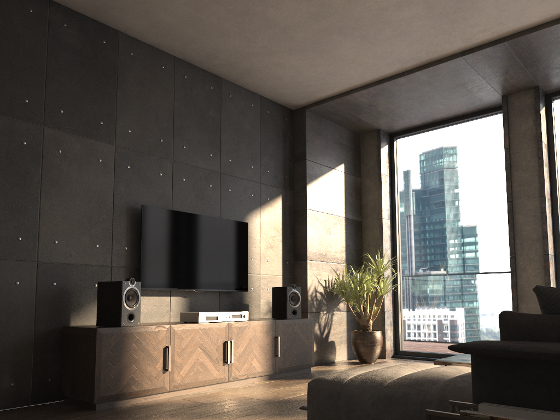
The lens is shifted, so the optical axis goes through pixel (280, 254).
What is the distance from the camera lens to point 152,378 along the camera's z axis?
140 inches

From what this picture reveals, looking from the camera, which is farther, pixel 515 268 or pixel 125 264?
pixel 515 268

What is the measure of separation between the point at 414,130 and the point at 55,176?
4516 millimetres

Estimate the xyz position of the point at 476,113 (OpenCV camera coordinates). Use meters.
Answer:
(2.37, -1.70, 5.83)

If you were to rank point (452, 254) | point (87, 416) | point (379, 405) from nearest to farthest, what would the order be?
point (379, 405) < point (87, 416) < point (452, 254)

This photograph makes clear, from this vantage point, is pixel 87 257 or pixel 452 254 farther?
pixel 452 254

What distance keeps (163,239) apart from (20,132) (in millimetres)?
1365

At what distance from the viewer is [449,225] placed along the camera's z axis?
236 inches

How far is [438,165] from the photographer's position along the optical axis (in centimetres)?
615

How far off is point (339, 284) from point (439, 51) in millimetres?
2779

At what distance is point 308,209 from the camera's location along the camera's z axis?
566cm

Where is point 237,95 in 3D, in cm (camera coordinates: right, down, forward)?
(-46, -170, 519)

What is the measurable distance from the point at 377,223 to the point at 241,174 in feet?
7.00

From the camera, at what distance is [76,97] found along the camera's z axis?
3.82 m

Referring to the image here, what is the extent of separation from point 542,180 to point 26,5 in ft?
16.3

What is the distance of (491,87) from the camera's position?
5173 millimetres

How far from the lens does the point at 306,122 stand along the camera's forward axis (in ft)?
18.9

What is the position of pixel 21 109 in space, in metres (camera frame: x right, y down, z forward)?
(-1.88, -1.05, 3.50)

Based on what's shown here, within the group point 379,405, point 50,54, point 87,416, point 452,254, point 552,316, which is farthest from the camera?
point 452,254

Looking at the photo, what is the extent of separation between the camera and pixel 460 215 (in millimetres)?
5910

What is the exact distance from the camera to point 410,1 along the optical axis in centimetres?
378

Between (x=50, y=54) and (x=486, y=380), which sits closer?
(x=486, y=380)

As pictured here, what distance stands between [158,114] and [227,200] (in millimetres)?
1081
